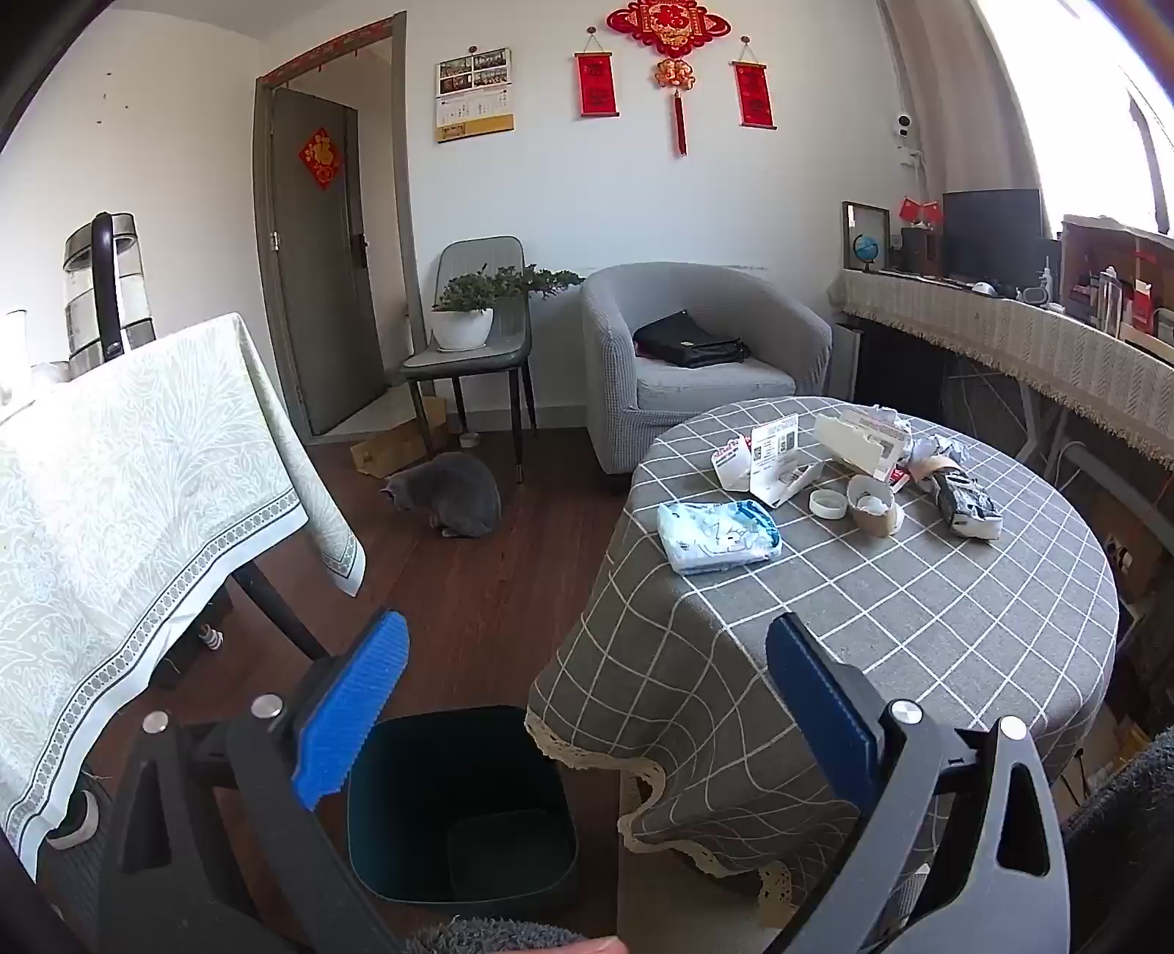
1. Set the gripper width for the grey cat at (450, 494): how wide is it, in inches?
11.4 inches wide.
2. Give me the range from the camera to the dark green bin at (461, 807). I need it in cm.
It's roughly 52.3 centimeters from the lens.
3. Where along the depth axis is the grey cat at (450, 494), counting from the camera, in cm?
119.1 centimeters.
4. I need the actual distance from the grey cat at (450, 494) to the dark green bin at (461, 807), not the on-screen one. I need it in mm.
It comes to 826 millimeters.
